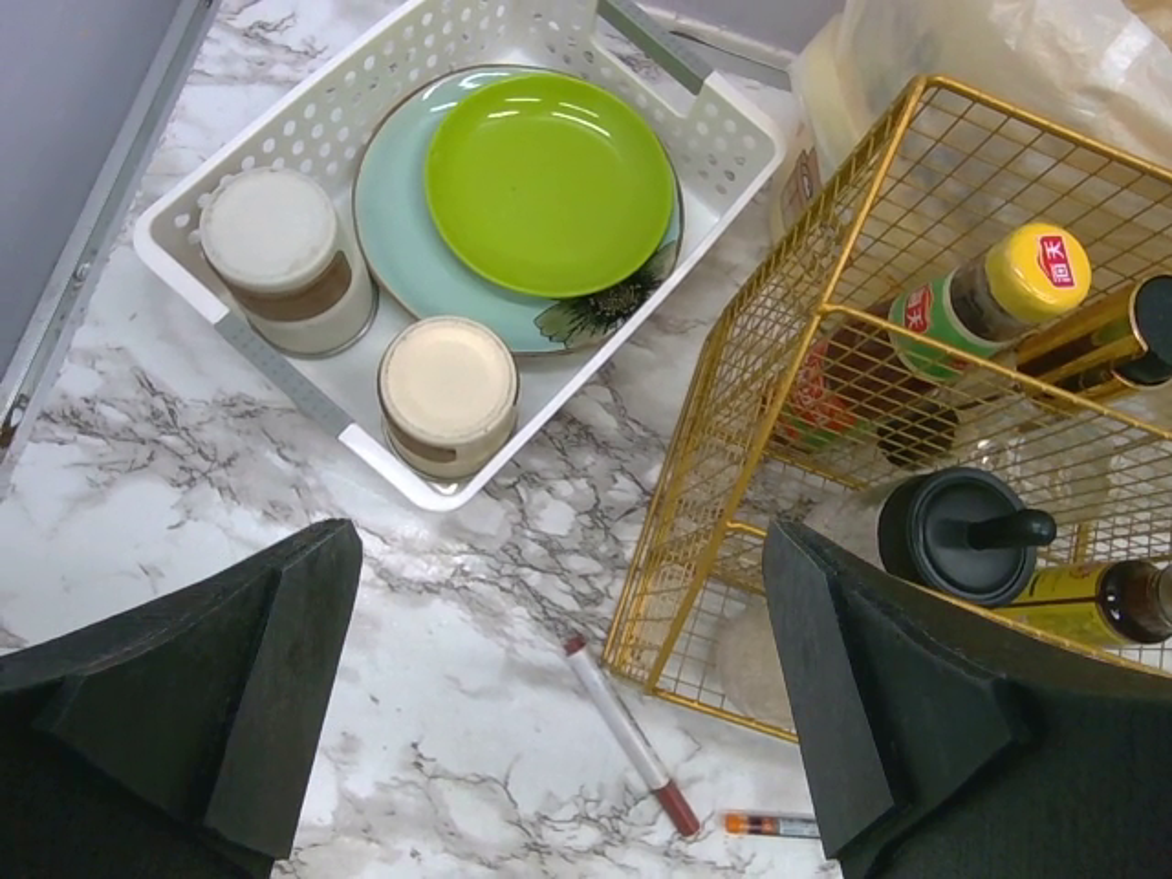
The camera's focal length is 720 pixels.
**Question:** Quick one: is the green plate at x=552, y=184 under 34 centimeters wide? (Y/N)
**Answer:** Y

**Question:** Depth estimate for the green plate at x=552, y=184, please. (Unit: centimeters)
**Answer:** Roughly 45.0 centimeters.

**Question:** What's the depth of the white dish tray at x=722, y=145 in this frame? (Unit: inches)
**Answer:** Around 17.1 inches.

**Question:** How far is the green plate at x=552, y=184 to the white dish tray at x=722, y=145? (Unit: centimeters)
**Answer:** That's roughly 10.7 centimeters.

